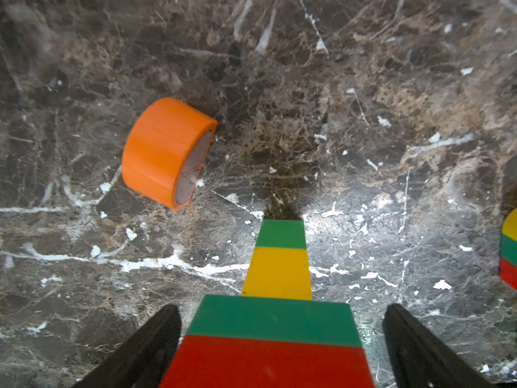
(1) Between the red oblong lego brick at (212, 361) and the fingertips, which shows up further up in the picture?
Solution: The fingertips
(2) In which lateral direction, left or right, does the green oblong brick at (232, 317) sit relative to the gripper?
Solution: left
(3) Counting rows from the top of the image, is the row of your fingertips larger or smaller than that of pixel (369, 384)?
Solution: Smaller
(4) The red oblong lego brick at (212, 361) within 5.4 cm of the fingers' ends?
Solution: Yes
